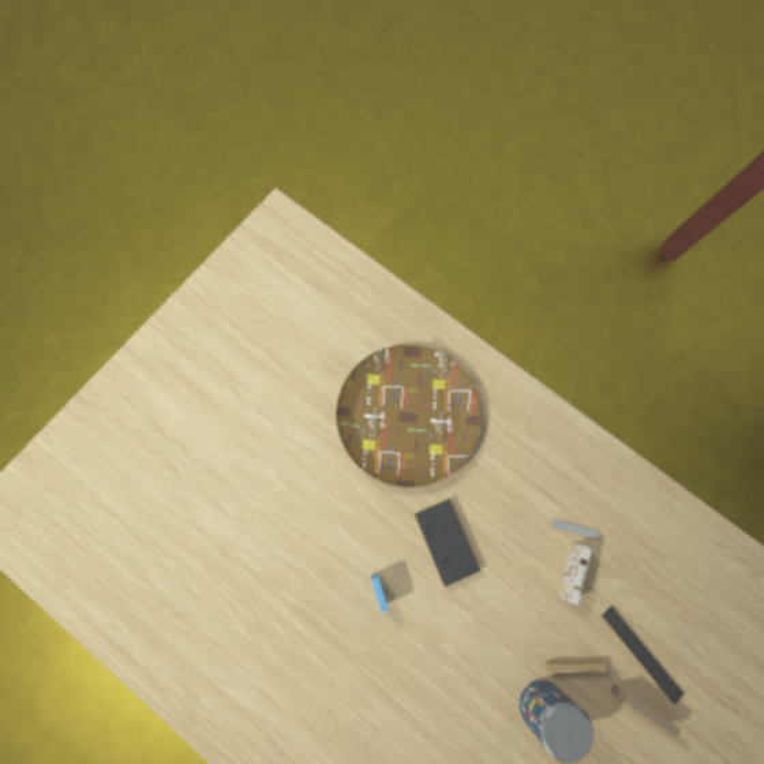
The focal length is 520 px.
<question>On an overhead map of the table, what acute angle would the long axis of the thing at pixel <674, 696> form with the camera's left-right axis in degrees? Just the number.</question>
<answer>52</answer>
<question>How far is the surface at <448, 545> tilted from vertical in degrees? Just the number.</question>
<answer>89</answer>
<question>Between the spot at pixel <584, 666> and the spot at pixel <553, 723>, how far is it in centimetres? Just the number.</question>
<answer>13.1</answer>
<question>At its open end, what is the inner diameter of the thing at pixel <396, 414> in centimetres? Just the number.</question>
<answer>24.7</answer>
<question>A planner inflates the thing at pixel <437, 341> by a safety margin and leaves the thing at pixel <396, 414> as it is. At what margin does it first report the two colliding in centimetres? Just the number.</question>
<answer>2.1</answer>
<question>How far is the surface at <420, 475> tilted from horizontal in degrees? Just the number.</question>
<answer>33</answer>
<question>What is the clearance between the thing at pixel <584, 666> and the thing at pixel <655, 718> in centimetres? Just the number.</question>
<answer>3.1</answer>
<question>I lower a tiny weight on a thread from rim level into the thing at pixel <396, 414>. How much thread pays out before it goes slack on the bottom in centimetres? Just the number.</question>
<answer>2.3</answer>
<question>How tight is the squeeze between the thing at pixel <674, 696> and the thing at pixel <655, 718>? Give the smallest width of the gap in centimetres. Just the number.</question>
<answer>2.6</answer>
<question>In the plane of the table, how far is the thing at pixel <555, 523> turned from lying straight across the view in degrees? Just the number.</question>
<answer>14</answer>
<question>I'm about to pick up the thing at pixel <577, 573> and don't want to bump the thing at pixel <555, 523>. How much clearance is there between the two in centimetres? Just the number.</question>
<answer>1.9</answer>
